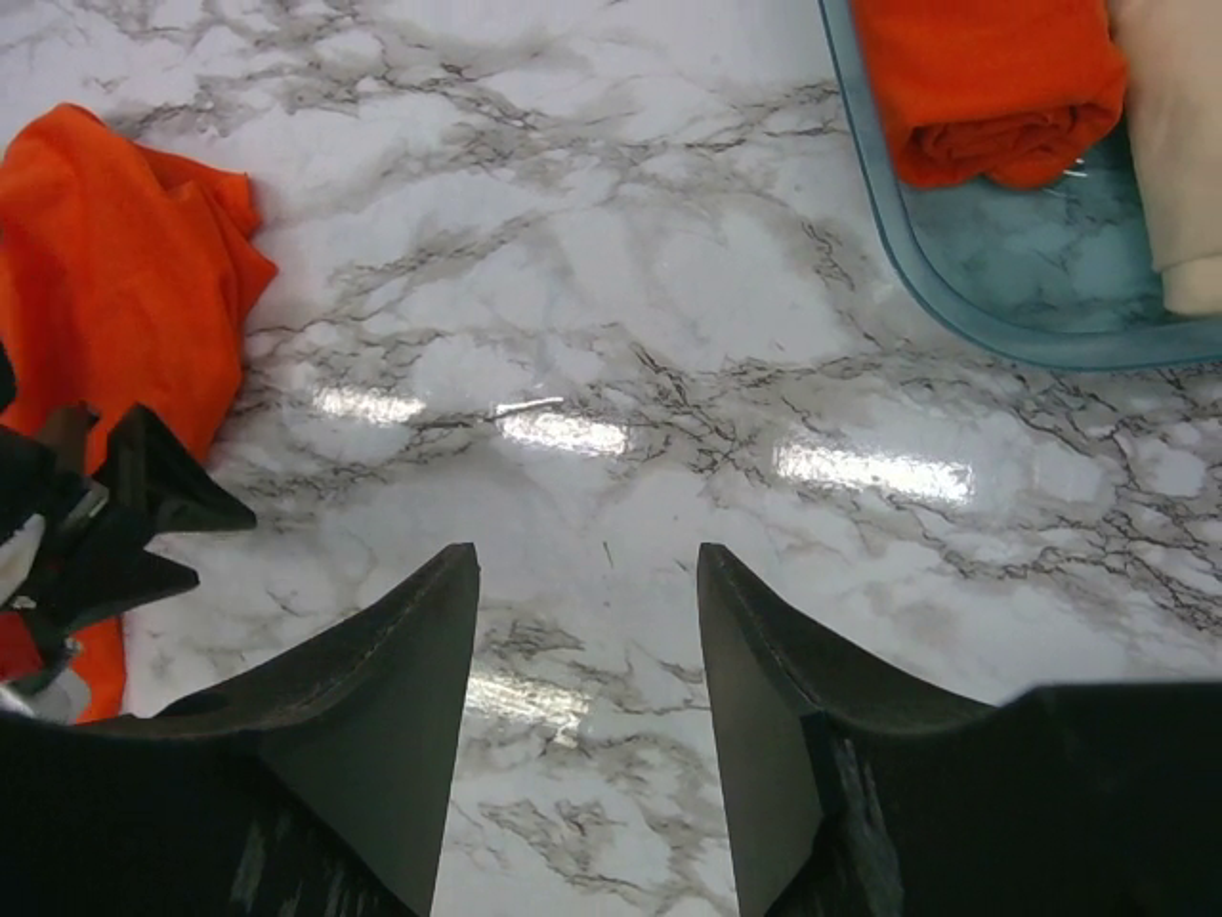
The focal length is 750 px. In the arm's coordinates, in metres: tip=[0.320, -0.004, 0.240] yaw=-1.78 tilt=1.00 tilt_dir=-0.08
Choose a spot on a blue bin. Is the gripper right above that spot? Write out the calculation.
Blue bin: at (1041, 276)
Spot straight below the gripper: (701, 551)
Offset right in the picture: about 0.162 m
Offset up in the picture: about 0.124 m
Picture right, in the arm's axes = (cos(yaw), sin(yaw)) = (cos(-1.78), sin(-1.78)) = (-0.208, -0.978)
Picture up, in the arm's axes = (-sin(yaw), cos(yaw)) = (0.978, -0.208)
Move = offset right * picture right + offset up * picture up = 0.162 * (-0.208, -0.978) + 0.124 * (0.978, -0.208) = (0.088, -0.184) m
Goal = tip + move = (0.320, -0.004) + (0.088, -0.184) = (0.408, -0.188) m
Distance to move = sqrt(0.088^2 + (-0.184)^2) = 0.204 m
Lined up (within 0.02 m)? 0.204 >= 0.02, so no
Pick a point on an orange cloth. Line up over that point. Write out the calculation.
Orange cloth: at (999, 90)
Spot straight below the gripper: (701, 551)
Offset right in the picture: about 0.131 m
Offset up in the picture: about 0.180 m
Picture right, in the arm's axes = (cos(yaw), sin(yaw)) = (cos(-1.78), sin(-1.78)) = (-0.208, -0.978)
Picture up, in the arm's axes = (-sin(yaw), cos(yaw)) = (0.978, -0.208)
Move = offset right * picture right + offset up * picture up = 0.131 * (-0.208, -0.978) + 0.180 * (0.978, -0.208) = (0.149, -0.166) m
Goal = tip + move = (0.320, -0.004) + (0.149, -0.166) = (0.469, -0.170) m
Distance to move = sqrt(0.149^2 + (-0.166)^2) = 0.223 m
Lined up before moving (within 0.02 m)? 0.223 >= 0.02, so no
